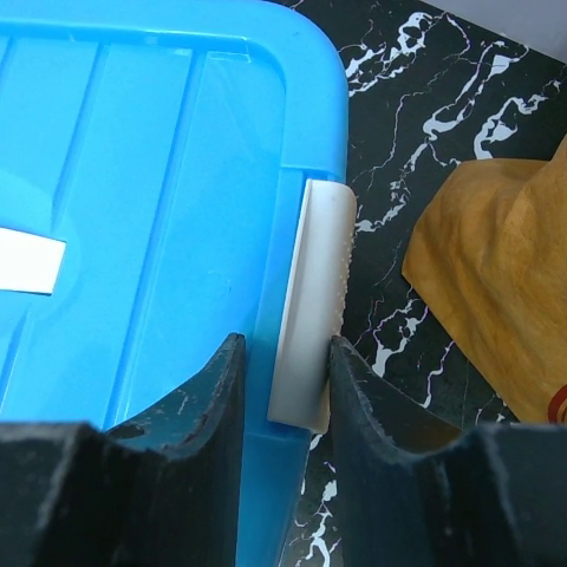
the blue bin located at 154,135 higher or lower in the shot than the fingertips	higher
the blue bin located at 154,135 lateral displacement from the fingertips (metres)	0.054 to the left
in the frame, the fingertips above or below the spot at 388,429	above
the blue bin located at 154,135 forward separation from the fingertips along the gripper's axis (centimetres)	8.1
